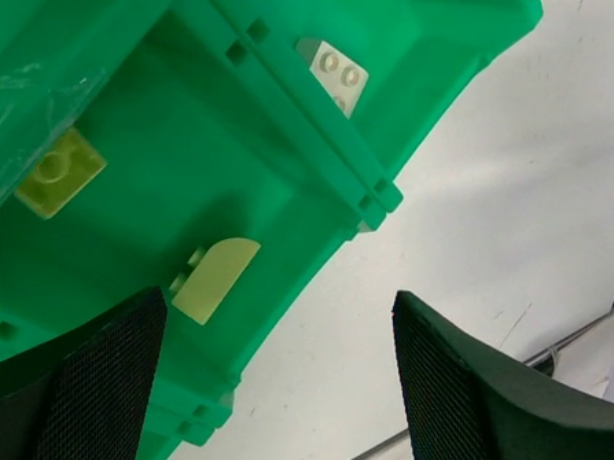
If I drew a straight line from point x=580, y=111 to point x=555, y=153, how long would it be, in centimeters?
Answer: approx 4.0 centimeters
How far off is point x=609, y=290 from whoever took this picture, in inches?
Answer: Around 26.6 inches.
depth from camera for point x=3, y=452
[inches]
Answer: Its depth is about 2.8 inches.
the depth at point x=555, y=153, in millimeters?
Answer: I'd estimate 463 millimeters.
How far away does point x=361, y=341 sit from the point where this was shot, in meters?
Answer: It's about 0.405 meters away.
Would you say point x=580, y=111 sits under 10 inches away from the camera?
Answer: No
